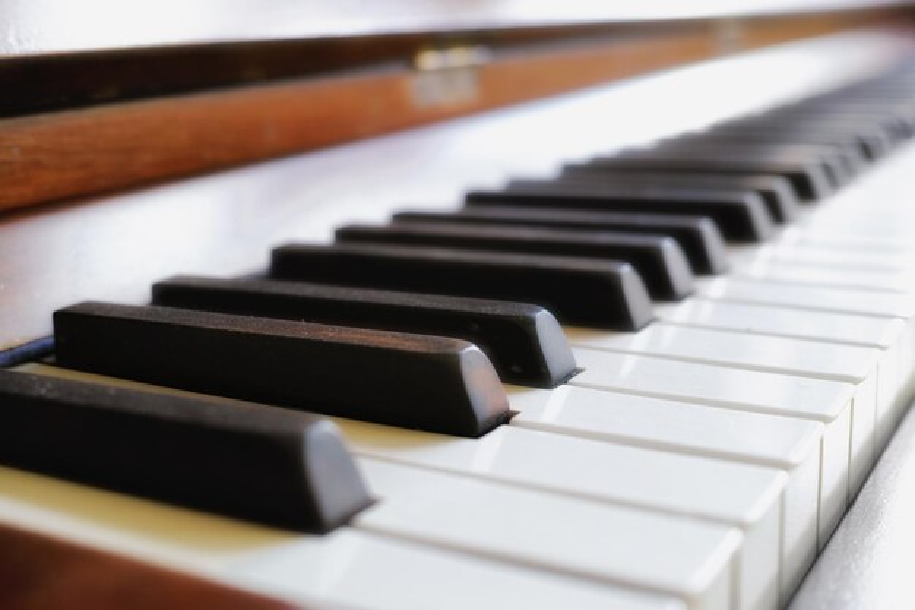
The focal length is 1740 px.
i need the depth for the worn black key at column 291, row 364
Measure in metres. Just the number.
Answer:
0.295
